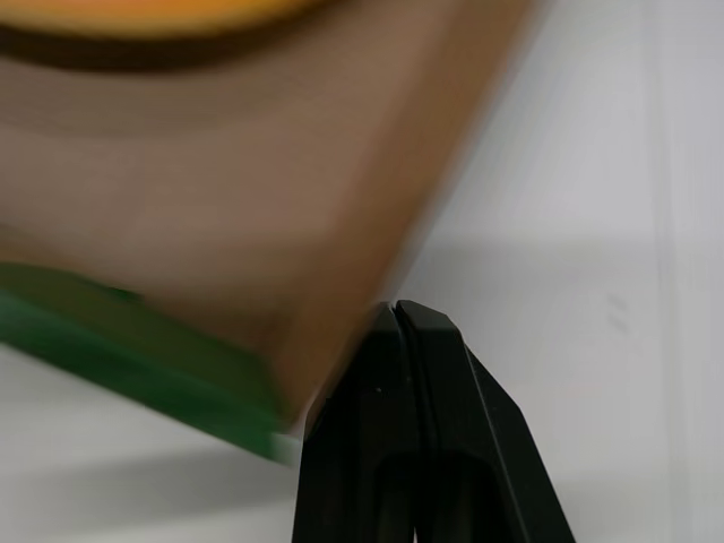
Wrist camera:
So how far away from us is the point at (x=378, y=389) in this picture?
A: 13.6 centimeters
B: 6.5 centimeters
B
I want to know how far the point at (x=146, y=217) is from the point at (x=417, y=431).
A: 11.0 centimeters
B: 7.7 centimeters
B
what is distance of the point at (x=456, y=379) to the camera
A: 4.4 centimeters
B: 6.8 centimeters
B
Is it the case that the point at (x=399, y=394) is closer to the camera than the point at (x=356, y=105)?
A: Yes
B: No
A
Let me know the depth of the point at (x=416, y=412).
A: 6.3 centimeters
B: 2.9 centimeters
A
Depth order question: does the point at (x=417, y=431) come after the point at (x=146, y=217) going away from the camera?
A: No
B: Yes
A
